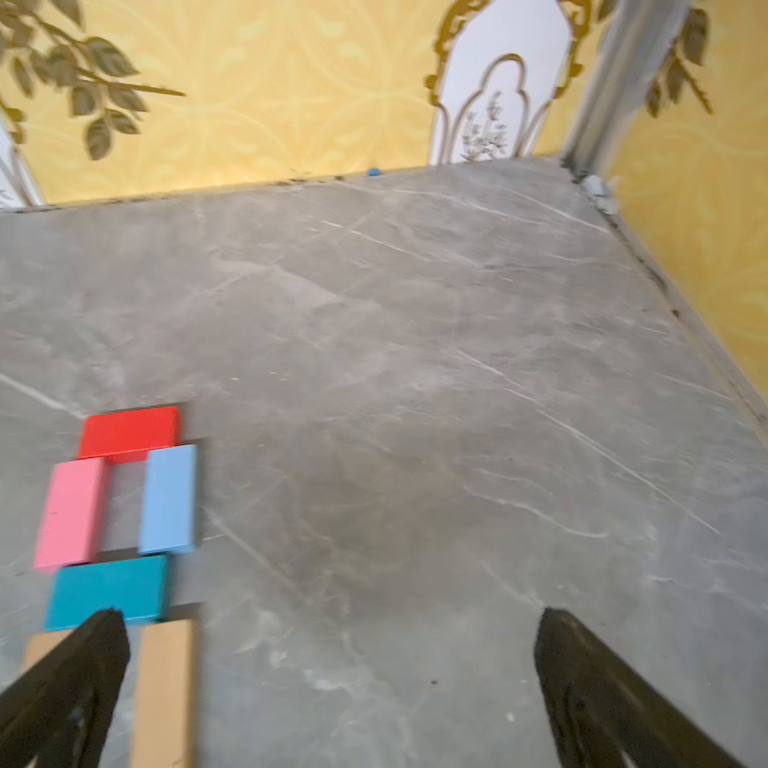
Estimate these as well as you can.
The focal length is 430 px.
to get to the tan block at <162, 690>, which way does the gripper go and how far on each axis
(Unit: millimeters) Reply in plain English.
Reaching the tan block at <162, 690> means the fingers travel 81 mm left, 136 mm down and 67 mm forward.
